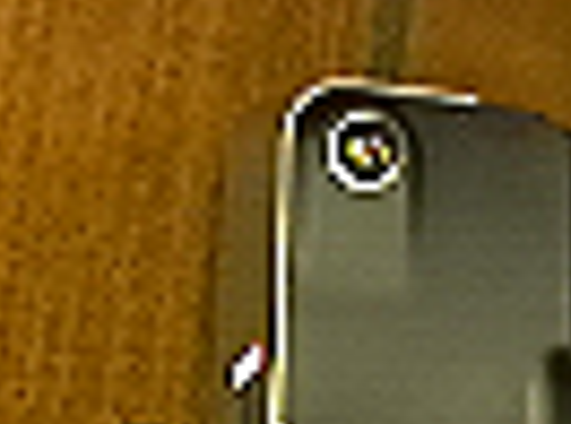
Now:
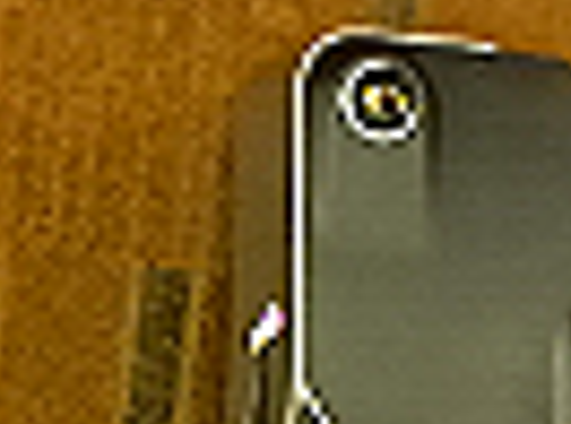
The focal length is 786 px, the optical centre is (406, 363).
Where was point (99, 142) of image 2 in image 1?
[80, 306]
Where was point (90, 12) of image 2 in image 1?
[73, 177]
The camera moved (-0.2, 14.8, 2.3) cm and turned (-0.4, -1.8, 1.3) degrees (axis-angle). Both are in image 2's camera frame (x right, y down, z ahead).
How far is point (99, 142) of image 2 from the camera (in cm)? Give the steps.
Same point in image 1: (80, 306)
Lens distortion: small
Without the rotation = (80, 306) rotated by (0.4, 1.8, -1.3) degrees = (107, 308)
Disparity in y = 308 − 142 = 166 px
Pixels from centre = 308 − 363 = -55 px
Depth = (focal length × move down − pixels from centre × move ahead) ÷ disparity = (786 × 14.8 − (-55) × 2.3) ÷ 166 = (11632.8 − (-126.5)) ÷ 166 = 11759.3 ÷ 166 = 70.8 cm
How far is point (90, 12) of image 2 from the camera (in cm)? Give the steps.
Same point in image 1: (73, 177)
Lens distortion: small
Without the rotation = (73, 177) rotated by (0.4, 1.8, -1.3) degrees = (97, 181)
Disparity in y = 181 − 12 = 169 px
Pixels from centre = 181 − 363 = -182 px
Depth = (focal length × move down − pixels from centre × move ahead) ÷ disparity = (786 × 14.8 − (-182) × 2.3) ÷ 169 = (11632.8 − (-418.6)) ÷ 169 = 12051.4 ÷ 169 = 71.3 cm
